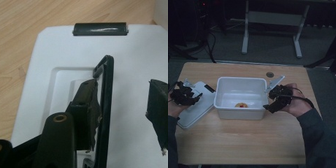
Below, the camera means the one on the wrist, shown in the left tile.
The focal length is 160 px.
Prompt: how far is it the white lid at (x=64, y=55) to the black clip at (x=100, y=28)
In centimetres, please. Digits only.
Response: 5.6

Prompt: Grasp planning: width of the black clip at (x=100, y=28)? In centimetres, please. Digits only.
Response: 1.6

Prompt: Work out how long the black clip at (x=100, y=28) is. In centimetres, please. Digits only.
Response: 6.7

